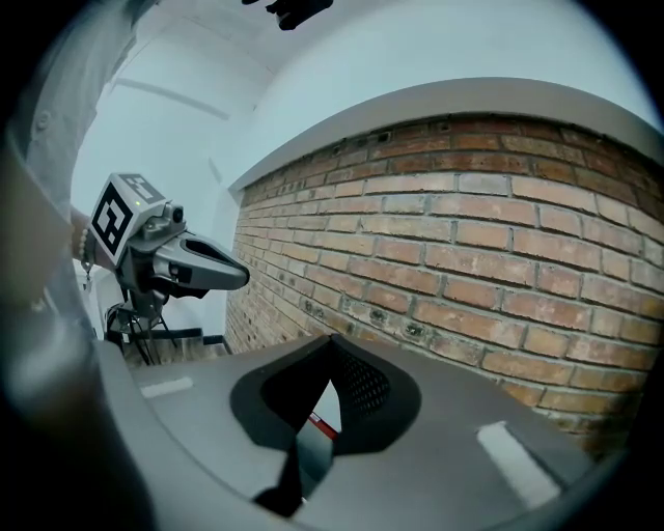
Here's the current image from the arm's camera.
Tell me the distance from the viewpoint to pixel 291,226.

~66 centimeters

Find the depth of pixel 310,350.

~8 centimeters

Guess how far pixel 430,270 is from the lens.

~31 centimeters

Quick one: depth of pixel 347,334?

~42 centimeters

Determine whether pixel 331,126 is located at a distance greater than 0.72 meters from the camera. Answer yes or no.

no

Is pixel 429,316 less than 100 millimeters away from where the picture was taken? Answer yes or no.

no

